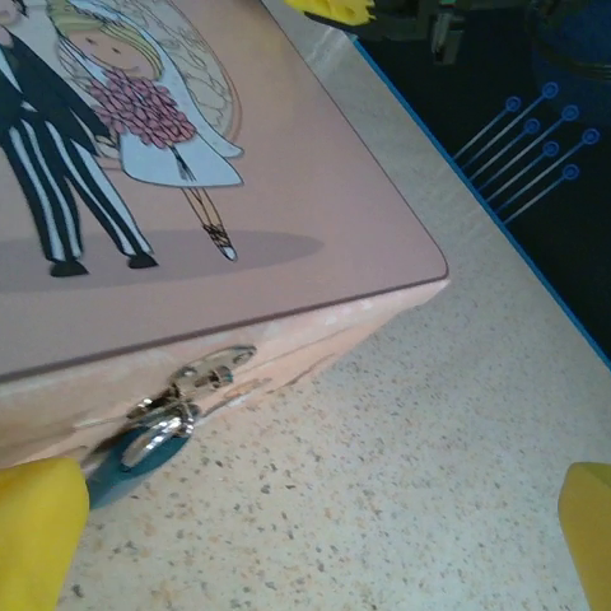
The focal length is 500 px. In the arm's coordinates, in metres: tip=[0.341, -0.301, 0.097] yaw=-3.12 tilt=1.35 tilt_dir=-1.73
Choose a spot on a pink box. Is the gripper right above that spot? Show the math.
Pink box: at (289, 191)
Going straight down, the gripper lands at: (137, 594)
Gap right in the picture ≈ -0.014 m (as if seen from straight overhead; perspective puts the point's pixel right of the landing spot)
Gap up in the picture ≈ 0.086 m
Picture right, in the arm's axes = (cos(yaw), sin(yaw)) = (cos(-3.12), sin(-3.12)) = (-1.000, -0.022)
Picture up, in the arm's axes = (-sin(yaw), cos(yaw)) = (0.022, -1.000)
Move = gap right * picture right + gap up * picture up = -0.014 * (-1.000, -0.022) + 0.086 * (0.022, -1.000) = (0.016, -0.086) m
New position = tip + move = (0.341, -0.301) + (0.016, -0.086) = (0.357, -0.387) m
Length of the move = sqrt(0.016^2 + (-0.086)^2) = 0.087 m
Lined up (within 0.02 m)? 0.087 >= 0.02, so no
